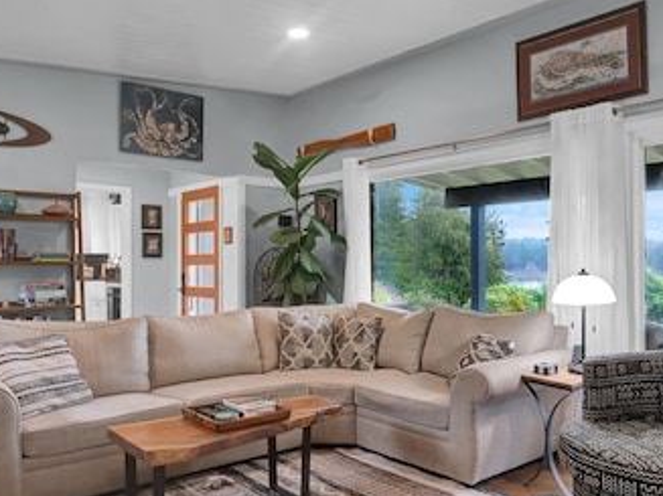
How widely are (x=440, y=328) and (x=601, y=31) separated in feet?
7.14

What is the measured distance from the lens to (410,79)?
17.1ft

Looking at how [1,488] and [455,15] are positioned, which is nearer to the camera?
[1,488]

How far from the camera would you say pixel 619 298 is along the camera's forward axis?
3.56m

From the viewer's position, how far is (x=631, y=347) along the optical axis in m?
3.62

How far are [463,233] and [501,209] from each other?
0.42m

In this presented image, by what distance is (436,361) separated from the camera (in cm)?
407

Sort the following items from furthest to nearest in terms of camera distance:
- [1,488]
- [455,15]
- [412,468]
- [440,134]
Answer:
[440,134], [455,15], [412,468], [1,488]

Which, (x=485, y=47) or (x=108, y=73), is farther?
(x=108, y=73)

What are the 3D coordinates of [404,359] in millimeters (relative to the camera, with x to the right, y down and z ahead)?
(521, 775, 4255)

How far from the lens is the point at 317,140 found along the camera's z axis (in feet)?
20.3

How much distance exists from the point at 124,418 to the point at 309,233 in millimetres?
2693

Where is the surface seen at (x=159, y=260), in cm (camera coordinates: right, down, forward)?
(-207, 16, 784)

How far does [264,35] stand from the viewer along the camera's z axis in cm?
467

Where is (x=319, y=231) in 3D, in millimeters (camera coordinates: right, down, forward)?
(-85, -142, 5589)

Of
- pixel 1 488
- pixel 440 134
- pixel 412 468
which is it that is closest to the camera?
pixel 1 488

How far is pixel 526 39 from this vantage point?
427 centimetres

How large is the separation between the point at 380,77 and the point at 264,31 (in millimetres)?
1315

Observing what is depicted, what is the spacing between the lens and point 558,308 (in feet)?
13.1

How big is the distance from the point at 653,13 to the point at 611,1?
308mm

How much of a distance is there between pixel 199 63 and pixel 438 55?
1999 millimetres

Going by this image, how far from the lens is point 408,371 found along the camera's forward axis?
420cm

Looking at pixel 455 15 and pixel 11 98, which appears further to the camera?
pixel 11 98
